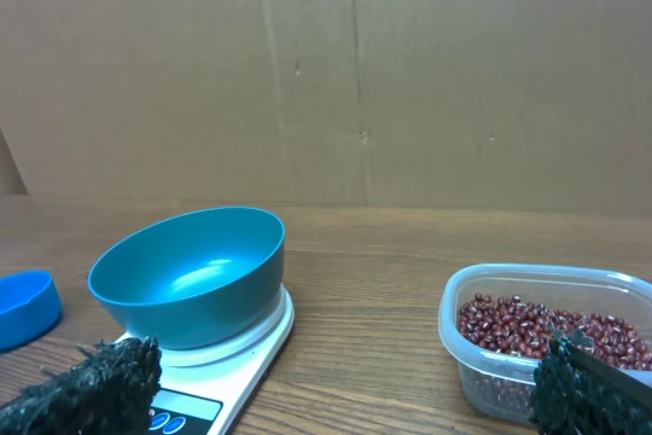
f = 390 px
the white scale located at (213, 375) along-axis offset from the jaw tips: 16.1 centimeters.
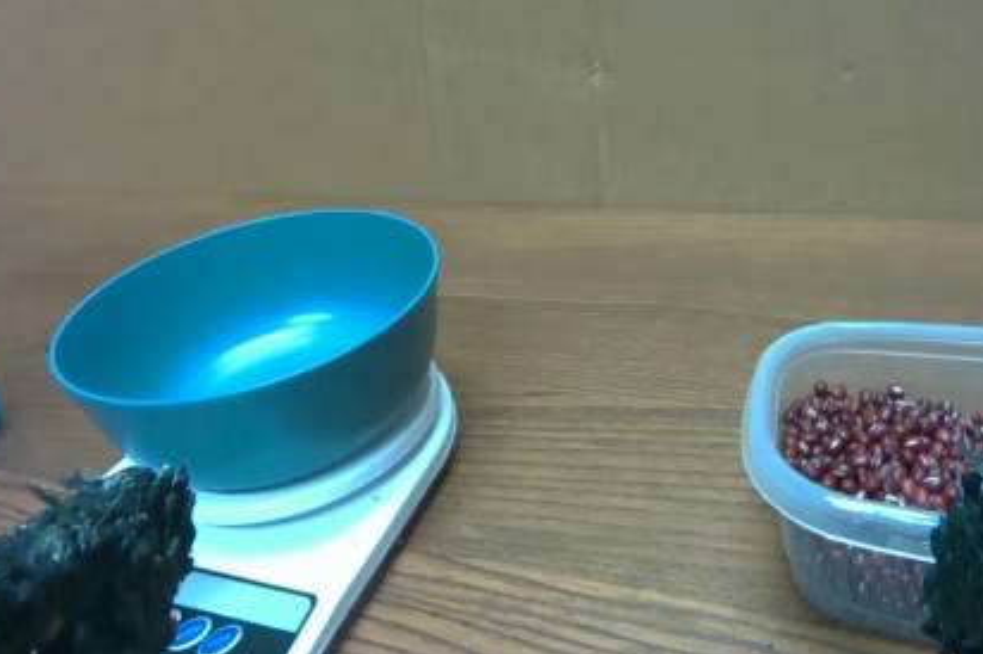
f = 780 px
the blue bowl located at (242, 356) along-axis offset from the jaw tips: 27.1 centimeters.
